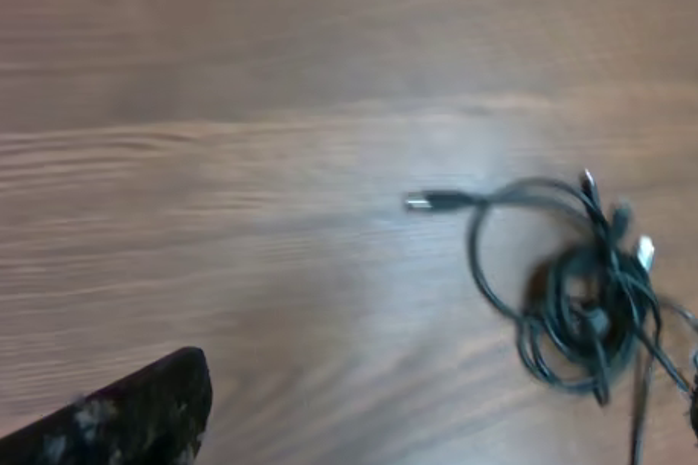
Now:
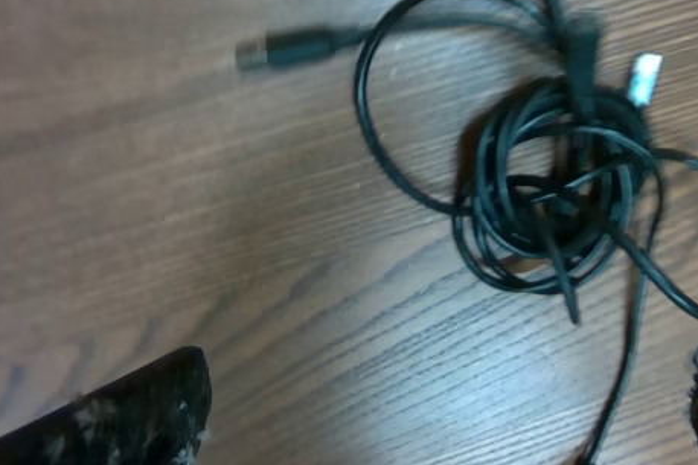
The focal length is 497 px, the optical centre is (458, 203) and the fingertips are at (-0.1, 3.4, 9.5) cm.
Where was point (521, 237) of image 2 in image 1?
[568, 339]
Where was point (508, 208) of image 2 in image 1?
[563, 315]
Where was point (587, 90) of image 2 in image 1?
[615, 251]
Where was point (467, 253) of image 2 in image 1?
[524, 354]
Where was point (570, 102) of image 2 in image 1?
[605, 256]
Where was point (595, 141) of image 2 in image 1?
[618, 281]
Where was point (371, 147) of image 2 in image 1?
[474, 270]
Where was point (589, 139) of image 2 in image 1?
[615, 279]
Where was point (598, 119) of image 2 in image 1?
[619, 269]
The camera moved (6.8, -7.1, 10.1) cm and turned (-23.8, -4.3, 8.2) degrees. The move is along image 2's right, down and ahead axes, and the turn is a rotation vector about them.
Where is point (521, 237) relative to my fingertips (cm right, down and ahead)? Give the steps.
Match in image 1: (568, 339)
Lens distortion: small
With the camera's turn undone = (568, 339) rotated by (23.8, 4.3, -8.2) degrees = (609, 110)
Disparity in y = 110 − 237 = -127 px
Pixels from centre = 110 − 203 = -93 px
Depth = (focal length × move down − pixels from centre × move ahead) / disparity = (497 × (-7.1) − (-93) × 10.1) / (-127) = (-3528.7 − (-939.3)) / (-127) = -2589.4 / (-127) = 20.4 cm
Right of the camera = (x − centre x) × depth / focal length = (521 − 458) × 20.4 / 497 = 2.6 cm
Down from the camera = (y − centre y) × depth / focal length = (237 − 203) × 20.4 / 497 = 1.4 cm
From the fingertips = (right, down, depth) − fingertips = (2.6, 1.4, 20.4) − (-0.1, 3.4, 9.5) = (2.7, -2.0, 10.9) cm
Between the fingers? no
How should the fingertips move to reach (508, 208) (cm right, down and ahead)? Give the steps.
Match in image 1: (563, 315)
Lens distortion: small
With the camera's turn undone = (563, 315) rotated by (23.8, 4.3, -8.2) degrees = (603, 87)
Disparity in y = 87 − 208 = -121 px
Pixels from centre = 87 − 203 = -116 px
Depth = (focal length × move down − pixels from centre × move ahead) / disparity = (497 × (-7.1) − (-116) × 10.1) / (-121) = (-3528.7 − (-1171.6)) / (-121) = -2357.1 / (-121) = 19.5 cm
Right of the camera = (x − centre x) × depth / focal length = (508 − 458) × 19.5 / 497 = 2.0 cm
Down from the camera = (y − centre y) × depth / focal length = (208 − 203) × 19.5 / 497 = 0.2 cm
From the fingertips = (right, down, depth) − fingertips = (2.0, 0.2, 19.5) − (-0.1, 3.4, 9.5) = (2.1, -3.2, 10.0) cm
Between the fingers? no
